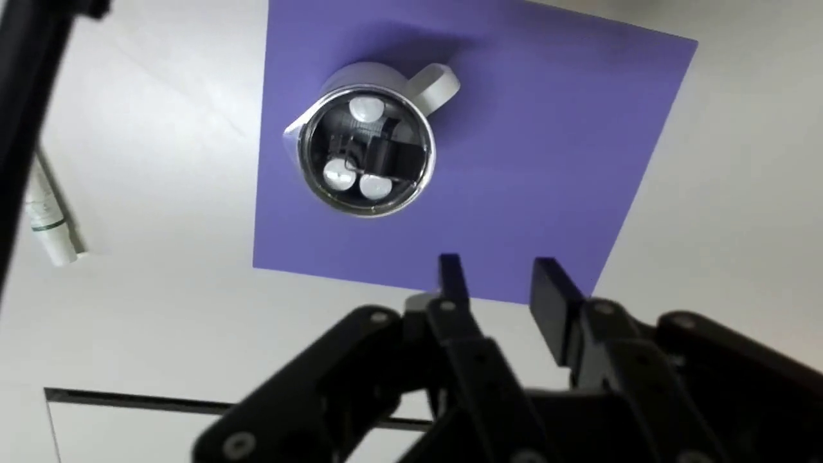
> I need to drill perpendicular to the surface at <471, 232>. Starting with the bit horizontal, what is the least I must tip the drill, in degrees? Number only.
90
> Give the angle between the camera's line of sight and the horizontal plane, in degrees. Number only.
63
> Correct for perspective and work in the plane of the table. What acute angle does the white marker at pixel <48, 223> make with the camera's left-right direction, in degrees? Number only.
87
